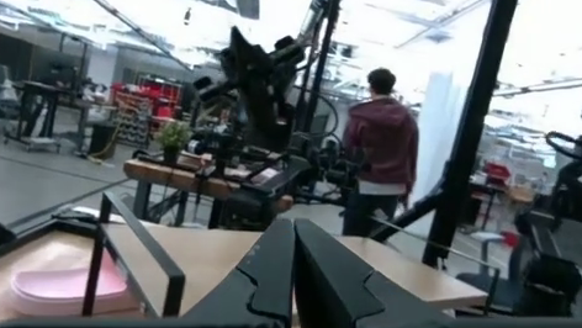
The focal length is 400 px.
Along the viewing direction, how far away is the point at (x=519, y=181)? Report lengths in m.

The camera is 4.53 m from the point at (x=519, y=181).

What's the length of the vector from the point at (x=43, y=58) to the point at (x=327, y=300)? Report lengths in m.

Looks like 5.51 m.

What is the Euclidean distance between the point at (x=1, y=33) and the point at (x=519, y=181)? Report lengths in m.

Approximately 5.99 m.

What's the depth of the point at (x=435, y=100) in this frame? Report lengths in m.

About 4.32 m.

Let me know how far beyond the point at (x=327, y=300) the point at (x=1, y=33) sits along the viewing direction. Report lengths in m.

4.17 m more distance.

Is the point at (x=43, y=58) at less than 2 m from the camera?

No.

